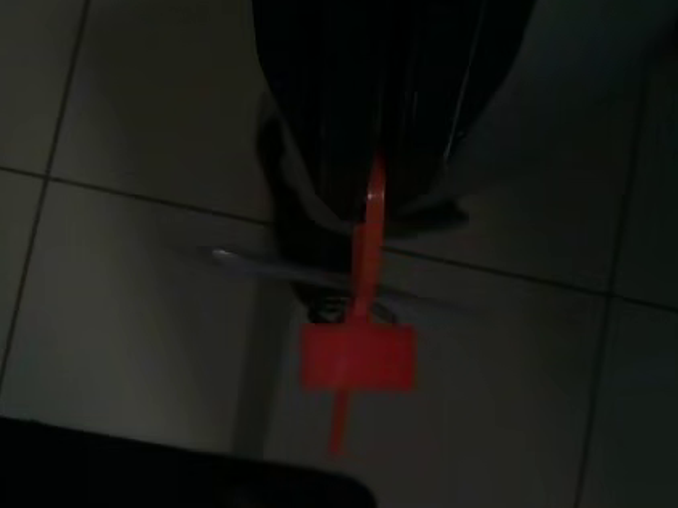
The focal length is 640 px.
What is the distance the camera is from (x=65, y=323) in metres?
0.638

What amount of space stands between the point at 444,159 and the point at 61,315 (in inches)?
24.98

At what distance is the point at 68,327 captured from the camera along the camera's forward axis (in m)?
0.638

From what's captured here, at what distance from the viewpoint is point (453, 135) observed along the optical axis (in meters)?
0.079

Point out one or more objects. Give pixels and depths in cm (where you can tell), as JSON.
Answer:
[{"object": "pale tiled floor", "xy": [122, 129]}, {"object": "red tag", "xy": [354, 354], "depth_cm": 9.8}]

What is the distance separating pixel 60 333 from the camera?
2.090 ft

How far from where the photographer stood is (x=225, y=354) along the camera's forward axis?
656 millimetres

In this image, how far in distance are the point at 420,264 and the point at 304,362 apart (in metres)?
0.591

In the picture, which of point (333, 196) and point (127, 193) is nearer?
point (333, 196)

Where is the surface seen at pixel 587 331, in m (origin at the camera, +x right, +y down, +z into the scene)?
(0.274, 0.087, 0.711)

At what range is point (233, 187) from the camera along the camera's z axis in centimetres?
66.8

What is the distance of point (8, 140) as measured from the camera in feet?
2.121

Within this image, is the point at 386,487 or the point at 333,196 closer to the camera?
the point at 333,196

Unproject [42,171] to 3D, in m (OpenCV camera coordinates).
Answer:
(-0.305, -0.085, 0.647)

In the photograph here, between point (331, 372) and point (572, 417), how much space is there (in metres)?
0.678

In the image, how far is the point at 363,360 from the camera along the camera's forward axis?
98mm

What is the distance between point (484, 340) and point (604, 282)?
0.153 m
